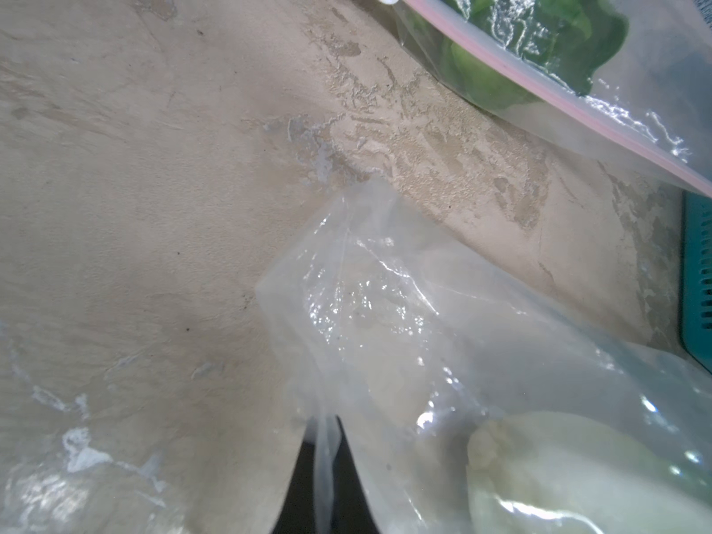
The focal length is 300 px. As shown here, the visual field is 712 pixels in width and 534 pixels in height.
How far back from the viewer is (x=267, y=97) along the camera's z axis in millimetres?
156

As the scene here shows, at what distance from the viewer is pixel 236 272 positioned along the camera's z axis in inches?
5.36

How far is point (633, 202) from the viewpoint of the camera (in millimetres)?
327

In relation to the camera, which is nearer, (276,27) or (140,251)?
(140,251)

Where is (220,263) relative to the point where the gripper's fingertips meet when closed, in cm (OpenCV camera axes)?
(-5.3, -5.0, 3.7)

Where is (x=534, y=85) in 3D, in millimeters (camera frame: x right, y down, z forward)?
(94, -91, 168)

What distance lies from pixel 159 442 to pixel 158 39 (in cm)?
17.2

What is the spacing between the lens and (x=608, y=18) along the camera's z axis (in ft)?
0.557

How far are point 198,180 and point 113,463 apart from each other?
0.113 m

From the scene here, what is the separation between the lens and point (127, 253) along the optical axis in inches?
4.59

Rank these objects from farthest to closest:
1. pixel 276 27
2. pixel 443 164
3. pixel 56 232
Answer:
pixel 443 164 > pixel 276 27 > pixel 56 232

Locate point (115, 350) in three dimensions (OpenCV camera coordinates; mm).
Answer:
(-96, 31, 111)

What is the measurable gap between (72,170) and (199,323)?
7.9 cm

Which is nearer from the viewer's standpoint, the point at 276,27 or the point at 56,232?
the point at 56,232

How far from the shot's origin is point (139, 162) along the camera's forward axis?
0.404 ft

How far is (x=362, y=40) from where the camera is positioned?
0.193m

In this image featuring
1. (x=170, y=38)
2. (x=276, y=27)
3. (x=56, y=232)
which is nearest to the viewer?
(x=56, y=232)

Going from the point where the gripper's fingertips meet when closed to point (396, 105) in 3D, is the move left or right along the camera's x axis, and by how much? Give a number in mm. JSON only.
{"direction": "right", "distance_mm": 36}

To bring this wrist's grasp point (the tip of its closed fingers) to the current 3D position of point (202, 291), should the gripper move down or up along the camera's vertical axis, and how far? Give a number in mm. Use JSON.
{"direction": "up", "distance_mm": 38}

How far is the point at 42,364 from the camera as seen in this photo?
100 millimetres

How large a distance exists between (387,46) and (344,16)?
0.033 meters

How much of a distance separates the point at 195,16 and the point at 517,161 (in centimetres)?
23.9

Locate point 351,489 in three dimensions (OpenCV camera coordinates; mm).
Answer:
(-1, 46, 67)

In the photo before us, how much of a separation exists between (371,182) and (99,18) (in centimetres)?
15.1

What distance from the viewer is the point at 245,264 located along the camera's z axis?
13.9cm

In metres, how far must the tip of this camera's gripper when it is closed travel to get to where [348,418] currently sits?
0.054
